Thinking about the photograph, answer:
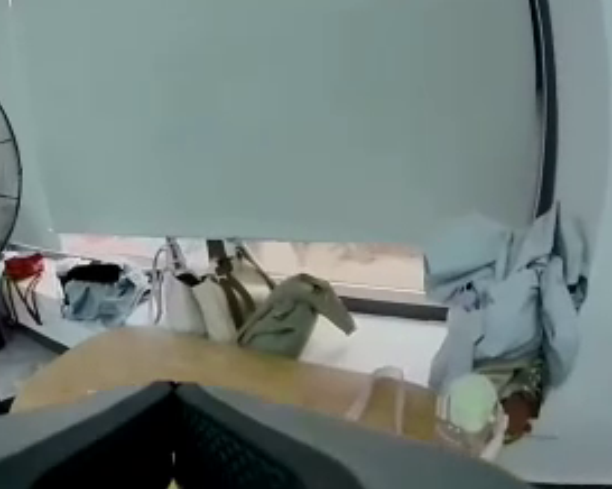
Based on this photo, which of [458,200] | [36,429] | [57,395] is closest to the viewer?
[36,429]

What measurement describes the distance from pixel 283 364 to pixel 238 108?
2.229 feet

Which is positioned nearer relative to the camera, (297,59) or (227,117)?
(297,59)

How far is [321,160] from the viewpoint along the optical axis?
2.975ft

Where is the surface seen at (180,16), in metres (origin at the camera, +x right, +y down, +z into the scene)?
(-0.314, -0.656, 0.792)

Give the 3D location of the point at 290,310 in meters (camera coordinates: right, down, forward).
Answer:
(-0.034, 0.158, 0.822)

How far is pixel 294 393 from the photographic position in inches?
28.08

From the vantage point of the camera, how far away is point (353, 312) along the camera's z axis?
1.106 metres

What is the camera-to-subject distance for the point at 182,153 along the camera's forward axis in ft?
3.177

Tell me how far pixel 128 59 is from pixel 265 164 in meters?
0.564

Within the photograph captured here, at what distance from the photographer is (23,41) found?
89.3 cm

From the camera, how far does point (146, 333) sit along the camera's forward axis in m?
0.884

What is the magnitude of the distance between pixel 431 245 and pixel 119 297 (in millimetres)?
968

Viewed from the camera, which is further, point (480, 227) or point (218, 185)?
point (218, 185)

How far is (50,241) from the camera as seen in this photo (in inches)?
51.06

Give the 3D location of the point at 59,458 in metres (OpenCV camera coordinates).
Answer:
(-0.047, 0.047, 0.051)

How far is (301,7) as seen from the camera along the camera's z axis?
2.459 feet

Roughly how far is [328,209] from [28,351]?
1646mm

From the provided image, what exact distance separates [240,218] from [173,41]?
1.890ft

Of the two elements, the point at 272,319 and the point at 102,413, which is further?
the point at 272,319

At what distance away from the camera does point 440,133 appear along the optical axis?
2.712ft

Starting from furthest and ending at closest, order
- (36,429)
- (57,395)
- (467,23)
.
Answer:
(467,23) → (57,395) → (36,429)

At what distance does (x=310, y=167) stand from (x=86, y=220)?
93.5 centimetres
